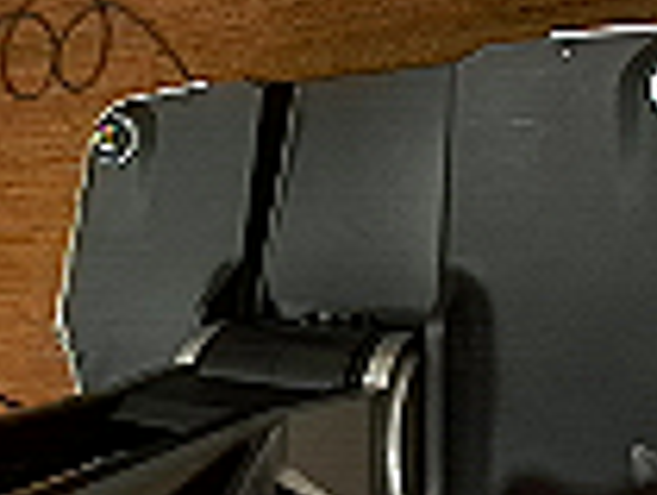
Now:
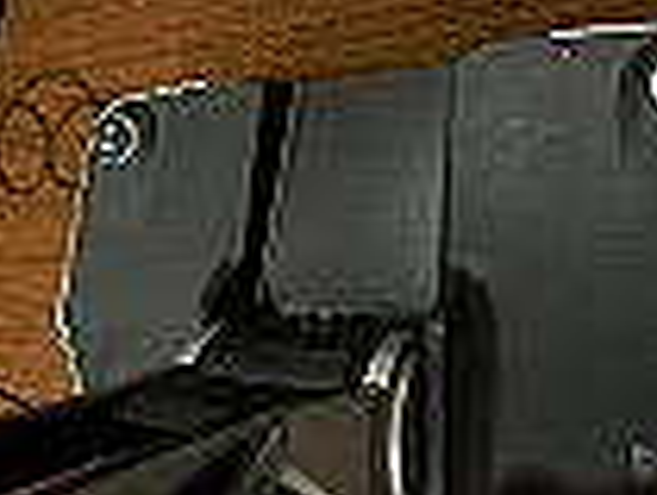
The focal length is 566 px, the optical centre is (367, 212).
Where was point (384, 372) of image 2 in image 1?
[384, 372]
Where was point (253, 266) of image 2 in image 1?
[253, 266]
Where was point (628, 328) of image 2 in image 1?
[628, 330]
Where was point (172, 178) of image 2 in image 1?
[172, 178]
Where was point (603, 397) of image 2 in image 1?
[602, 398]
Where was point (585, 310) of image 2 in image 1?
[584, 311]
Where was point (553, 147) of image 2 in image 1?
[553, 148]
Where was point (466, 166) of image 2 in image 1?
[465, 166]
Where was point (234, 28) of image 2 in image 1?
[234, 27]
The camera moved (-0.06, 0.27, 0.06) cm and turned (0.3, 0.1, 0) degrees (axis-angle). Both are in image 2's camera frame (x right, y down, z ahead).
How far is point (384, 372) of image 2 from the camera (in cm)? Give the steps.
Match in image 1: (384, 372)
Lens distortion: small
With the camera's turn undone = (384, 372) rotated by (-0.3, -0.1, 0) degrees = (383, 375)
Parallax in y = 375 - 372 = 3 px, too small to triangulate
Depth ~ 35.2 cm
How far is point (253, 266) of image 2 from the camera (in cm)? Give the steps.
Match in image 1: (253, 266)
Lens distortion: small
With the camera's turn undone = (253, 266) rotated by (-0.3, -0.1, 0) degrees = (252, 269)
Parallax in y = 269 - 266 = 3 px, too small to triangulate
Depth ~ 52.8 cm
